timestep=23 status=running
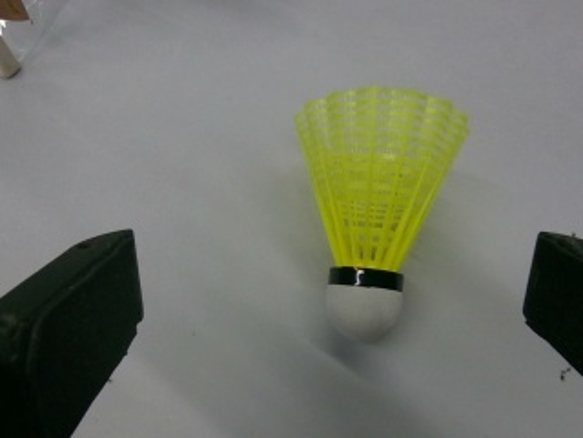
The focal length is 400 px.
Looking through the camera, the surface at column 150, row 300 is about 6.2 inches away.
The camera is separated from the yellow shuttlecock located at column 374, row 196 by 5.2 inches.
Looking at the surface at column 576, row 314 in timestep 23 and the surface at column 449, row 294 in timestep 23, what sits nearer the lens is the surface at column 576, row 314 in timestep 23.
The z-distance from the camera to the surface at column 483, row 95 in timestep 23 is 7.7 inches.
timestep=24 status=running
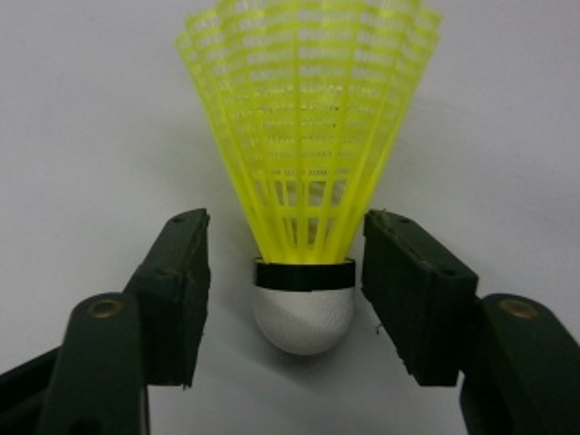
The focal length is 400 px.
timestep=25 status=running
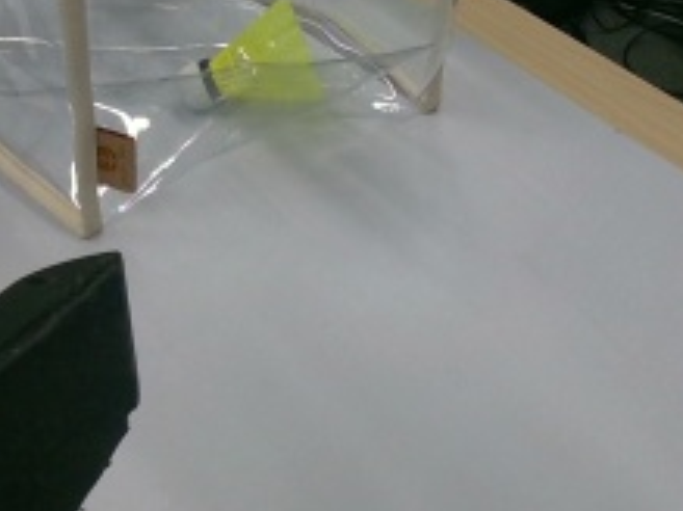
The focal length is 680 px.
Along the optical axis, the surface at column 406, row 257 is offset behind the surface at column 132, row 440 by 2.6 inches.
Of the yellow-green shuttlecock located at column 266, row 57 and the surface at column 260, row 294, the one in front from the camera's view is the surface at column 260, row 294.
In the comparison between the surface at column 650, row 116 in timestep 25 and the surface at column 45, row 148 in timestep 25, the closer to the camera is the surface at column 45, row 148 in timestep 25.
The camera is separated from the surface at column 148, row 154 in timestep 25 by 14.9 inches.
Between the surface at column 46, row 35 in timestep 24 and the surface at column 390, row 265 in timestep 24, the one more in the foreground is the surface at column 390, row 265 in timestep 24.
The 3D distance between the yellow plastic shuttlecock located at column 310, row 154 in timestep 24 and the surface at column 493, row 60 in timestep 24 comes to 3.8 inches.
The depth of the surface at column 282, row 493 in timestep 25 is 10.2 inches.
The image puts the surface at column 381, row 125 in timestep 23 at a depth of 5.0 inches.
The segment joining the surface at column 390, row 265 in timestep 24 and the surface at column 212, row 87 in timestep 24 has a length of 2.2 inches.
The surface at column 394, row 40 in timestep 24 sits 3.2 inches from the camera.
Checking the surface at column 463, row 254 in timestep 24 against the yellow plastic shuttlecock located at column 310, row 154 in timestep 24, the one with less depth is the yellow plastic shuttlecock located at column 310, row 154 in timestep 24.
